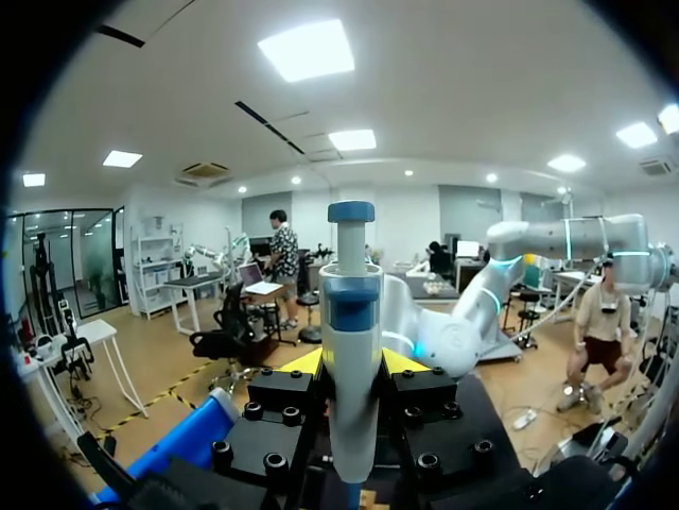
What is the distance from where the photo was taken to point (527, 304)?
2181mm

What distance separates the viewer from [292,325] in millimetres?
3009

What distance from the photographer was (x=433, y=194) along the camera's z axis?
4.987 m

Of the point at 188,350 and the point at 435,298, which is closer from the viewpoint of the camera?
the point at 435,298

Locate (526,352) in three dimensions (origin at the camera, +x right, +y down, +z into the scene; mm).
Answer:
(2033, 995, 1871)

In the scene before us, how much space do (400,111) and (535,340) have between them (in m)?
3.236

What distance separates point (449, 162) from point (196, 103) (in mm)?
3730

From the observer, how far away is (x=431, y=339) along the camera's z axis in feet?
0.964

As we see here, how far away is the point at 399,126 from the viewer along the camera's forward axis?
240.9 centimetres

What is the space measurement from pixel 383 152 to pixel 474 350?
145.77 inches

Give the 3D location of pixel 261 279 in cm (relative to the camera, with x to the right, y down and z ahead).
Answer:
(-98.9, 15.5, 236.7)

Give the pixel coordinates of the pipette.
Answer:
(350, 320)

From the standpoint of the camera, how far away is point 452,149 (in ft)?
9.725

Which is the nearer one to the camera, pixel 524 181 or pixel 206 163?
pixel 206 163

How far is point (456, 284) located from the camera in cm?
461.5

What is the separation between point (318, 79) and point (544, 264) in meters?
4.398

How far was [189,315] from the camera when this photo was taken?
3235 mm
